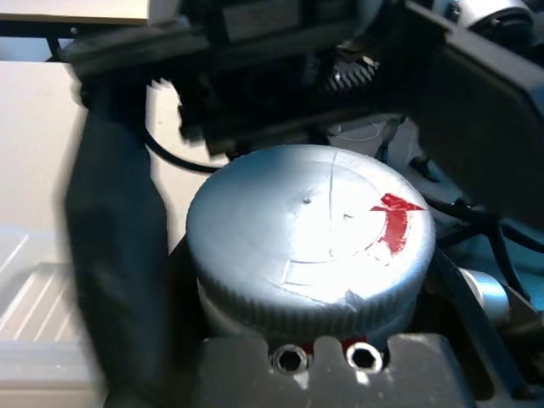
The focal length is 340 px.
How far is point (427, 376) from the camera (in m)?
0.062
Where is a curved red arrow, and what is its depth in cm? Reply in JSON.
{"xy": [395, 207], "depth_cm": 8.7}
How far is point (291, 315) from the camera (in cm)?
7.1
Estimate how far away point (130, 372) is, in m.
0.066
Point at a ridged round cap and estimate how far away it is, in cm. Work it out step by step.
Location: (310, 238)
Opposite edges: (187, 241), (433, 241)
Apparent size = 433 - 187 = 246 px
True size ≈ 6.0 cm
Depth = focal length * true size / apparent size = 340 * 6.0 / 246 = 8.3 cm
